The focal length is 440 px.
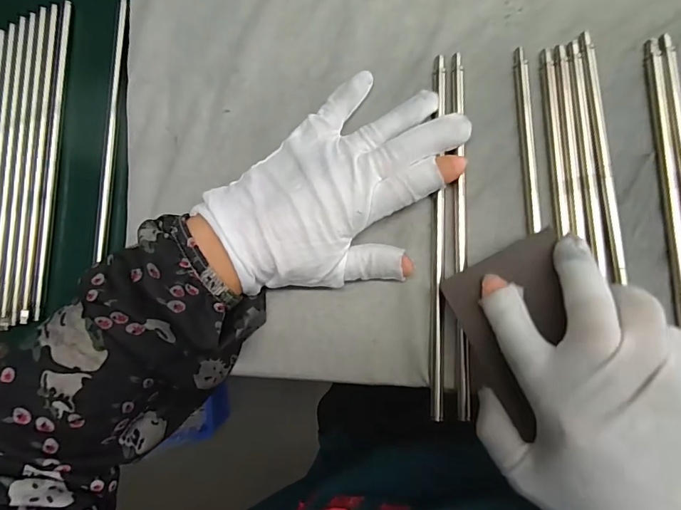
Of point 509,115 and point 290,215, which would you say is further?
point 509,115

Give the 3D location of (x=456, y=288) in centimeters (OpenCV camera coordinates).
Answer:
(6.5, 1.9, 24.4)

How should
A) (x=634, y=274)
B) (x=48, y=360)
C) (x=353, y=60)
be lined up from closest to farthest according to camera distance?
(x=48, y=360)
(x=634, y=274)
(x=353, y=60)

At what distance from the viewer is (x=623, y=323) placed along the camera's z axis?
19.1 cm

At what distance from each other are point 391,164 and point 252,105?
0.11m

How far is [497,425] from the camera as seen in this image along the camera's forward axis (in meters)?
0.22

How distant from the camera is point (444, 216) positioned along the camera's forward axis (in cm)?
27.3

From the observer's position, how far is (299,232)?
24.8cm

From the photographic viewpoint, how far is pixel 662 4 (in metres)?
0.27

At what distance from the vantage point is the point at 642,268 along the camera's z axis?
0.26 m

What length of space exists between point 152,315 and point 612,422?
21.8 cm

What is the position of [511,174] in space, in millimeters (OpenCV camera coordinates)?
(107, -50, 272)

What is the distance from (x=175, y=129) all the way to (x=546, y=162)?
0.24 meters

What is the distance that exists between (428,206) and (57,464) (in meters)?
0.25

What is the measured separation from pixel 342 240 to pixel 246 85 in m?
0.14

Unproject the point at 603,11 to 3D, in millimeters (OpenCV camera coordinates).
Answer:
(163, -151, 272)

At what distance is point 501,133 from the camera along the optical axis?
276 mm

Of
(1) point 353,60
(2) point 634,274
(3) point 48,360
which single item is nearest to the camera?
(3) point 48,360

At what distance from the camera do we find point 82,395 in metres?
0.22

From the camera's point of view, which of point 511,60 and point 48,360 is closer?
point 48,360

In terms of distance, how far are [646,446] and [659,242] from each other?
0.445 feet

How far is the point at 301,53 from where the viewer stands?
11.76 inches

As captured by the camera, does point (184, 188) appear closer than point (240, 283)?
No
